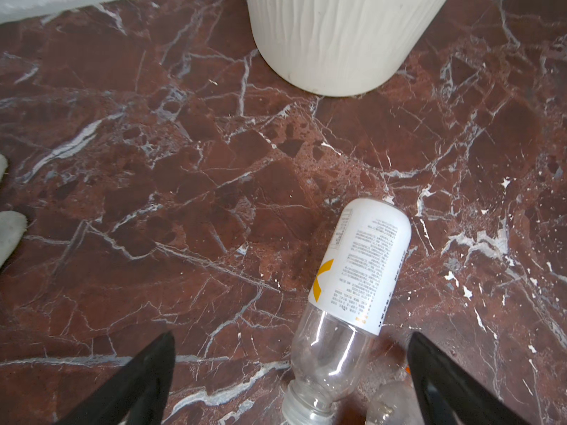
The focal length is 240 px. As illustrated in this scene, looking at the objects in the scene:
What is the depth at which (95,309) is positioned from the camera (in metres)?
0.242

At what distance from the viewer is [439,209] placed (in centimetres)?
27.6

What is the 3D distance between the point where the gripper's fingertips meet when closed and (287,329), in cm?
16.0

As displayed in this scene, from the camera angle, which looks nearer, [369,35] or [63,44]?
[369,35]

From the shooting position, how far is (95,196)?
0.877 feet

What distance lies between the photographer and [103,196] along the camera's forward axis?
0.268 metres

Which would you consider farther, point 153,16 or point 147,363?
point 153,16

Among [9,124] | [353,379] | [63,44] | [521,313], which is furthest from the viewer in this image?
[63,44]

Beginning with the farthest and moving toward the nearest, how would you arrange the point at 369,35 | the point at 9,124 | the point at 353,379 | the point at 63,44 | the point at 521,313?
the point at 63,44, the point at 9,124, the point at 521,313, the point at 369,35, the point at 353,379

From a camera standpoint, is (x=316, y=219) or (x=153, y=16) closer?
(x=316, y=219)

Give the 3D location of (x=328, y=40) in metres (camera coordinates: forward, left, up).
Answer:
(0.228, -0.044, 0.155)

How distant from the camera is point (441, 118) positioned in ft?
0.998

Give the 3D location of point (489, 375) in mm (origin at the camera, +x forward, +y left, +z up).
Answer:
(237, -210, -156)

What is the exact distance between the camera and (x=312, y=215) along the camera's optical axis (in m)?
0.270

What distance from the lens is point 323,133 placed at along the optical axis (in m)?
0.294

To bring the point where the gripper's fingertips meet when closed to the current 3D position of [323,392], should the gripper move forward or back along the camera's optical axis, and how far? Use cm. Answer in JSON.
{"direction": "forward", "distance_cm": 8.6}

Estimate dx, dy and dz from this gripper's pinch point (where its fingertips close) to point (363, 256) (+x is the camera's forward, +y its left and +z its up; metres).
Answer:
(0.101, -0.064, 0.016)

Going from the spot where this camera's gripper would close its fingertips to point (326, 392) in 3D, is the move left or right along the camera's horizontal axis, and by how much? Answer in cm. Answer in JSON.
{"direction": "right", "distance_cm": 3.1}

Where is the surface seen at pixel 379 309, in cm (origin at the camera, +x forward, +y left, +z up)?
(19.1, -7.8, -7.3)

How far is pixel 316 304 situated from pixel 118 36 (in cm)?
39.2

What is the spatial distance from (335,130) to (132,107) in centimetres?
24.8

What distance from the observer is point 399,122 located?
301mm

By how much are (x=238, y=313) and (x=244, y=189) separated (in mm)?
124

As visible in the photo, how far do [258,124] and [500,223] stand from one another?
0.310 metres

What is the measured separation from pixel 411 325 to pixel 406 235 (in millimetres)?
105

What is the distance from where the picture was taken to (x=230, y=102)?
0.980 ft

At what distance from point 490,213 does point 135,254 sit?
40.4 cm
